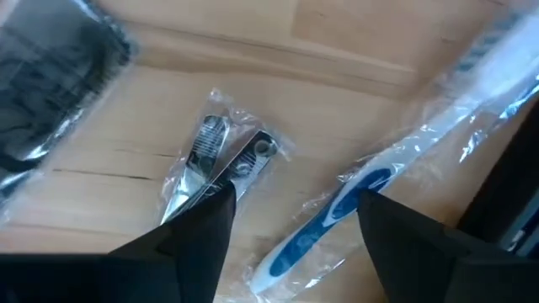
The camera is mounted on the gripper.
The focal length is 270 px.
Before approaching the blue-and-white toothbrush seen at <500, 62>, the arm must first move 0.07 m to the right and 0.05 m up.
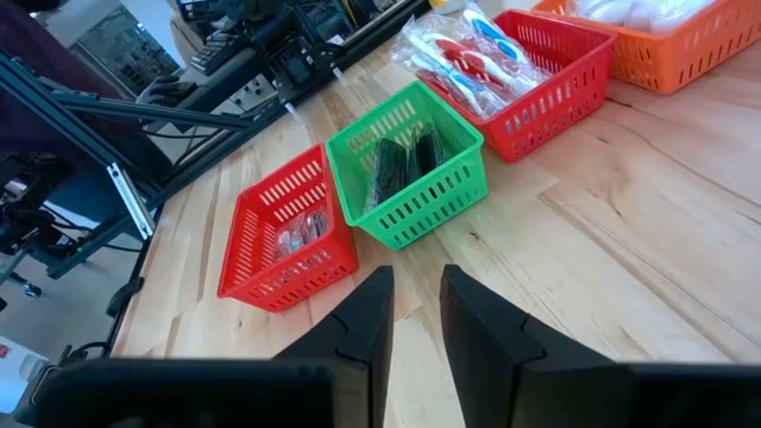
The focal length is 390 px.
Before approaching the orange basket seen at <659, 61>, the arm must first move 0.17 m to the right and 0.06 m up.
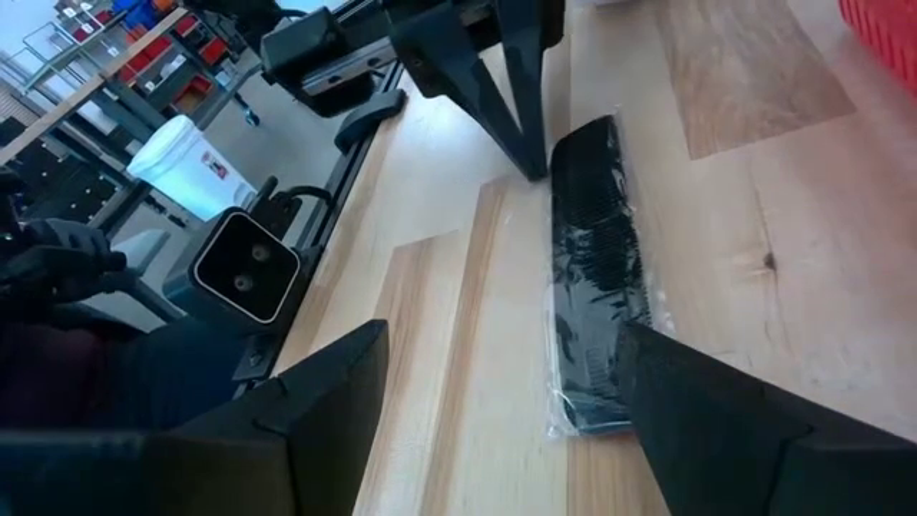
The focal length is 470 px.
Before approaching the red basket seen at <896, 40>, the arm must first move 0.11 m to the right and 0.07 m up.
